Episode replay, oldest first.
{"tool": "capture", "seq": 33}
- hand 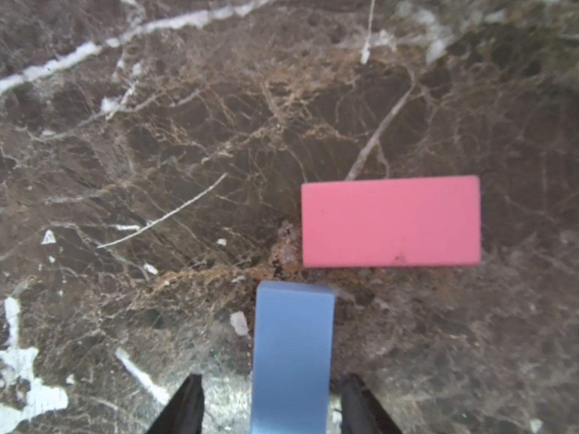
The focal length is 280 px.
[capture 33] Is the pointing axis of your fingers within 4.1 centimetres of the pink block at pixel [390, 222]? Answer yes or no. No
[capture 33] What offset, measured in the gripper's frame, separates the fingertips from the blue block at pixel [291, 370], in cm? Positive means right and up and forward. [0.7, 0.0, 0.8]
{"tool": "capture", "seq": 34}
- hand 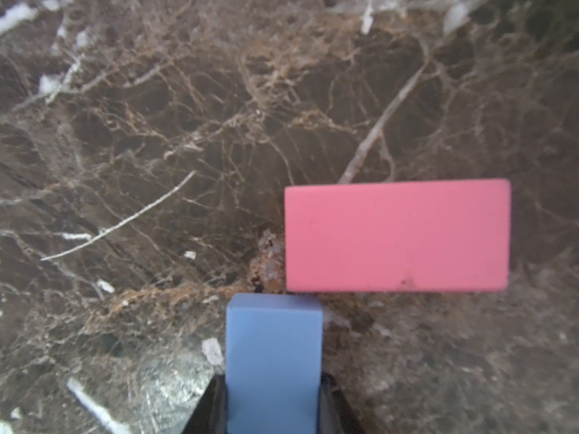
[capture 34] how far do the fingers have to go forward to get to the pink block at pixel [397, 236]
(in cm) 0.7
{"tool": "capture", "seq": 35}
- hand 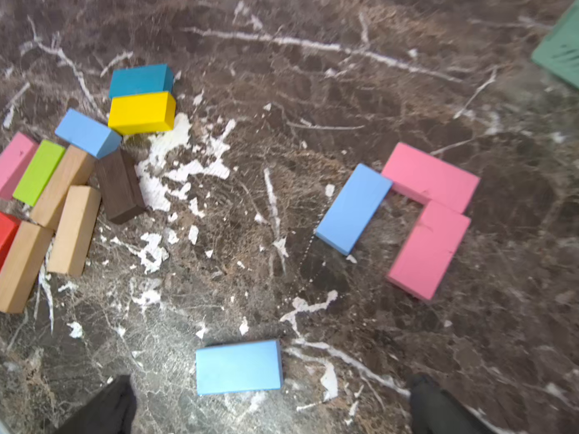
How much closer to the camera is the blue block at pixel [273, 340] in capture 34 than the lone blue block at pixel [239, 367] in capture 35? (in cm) 11.4
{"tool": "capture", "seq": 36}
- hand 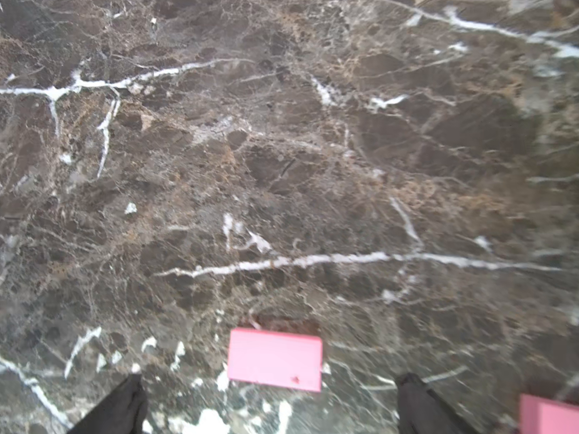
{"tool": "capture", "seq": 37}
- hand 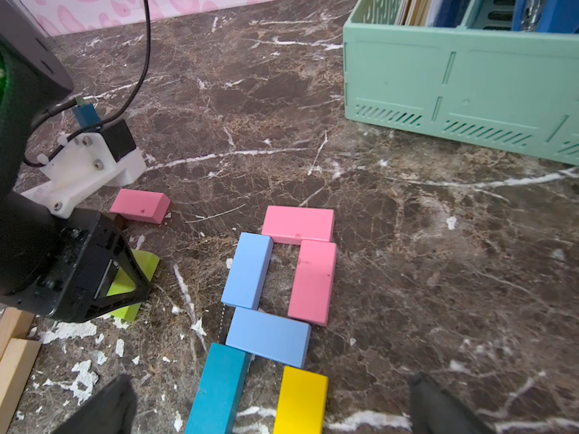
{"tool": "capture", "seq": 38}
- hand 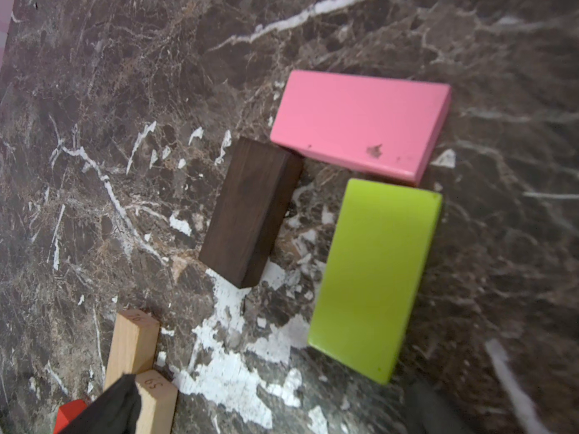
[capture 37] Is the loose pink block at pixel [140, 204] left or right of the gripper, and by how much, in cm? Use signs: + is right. -14.1
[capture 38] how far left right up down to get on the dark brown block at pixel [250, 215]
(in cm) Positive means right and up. [-1.0, 3.9]
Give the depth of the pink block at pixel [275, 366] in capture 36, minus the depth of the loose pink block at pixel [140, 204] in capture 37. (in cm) -12.3
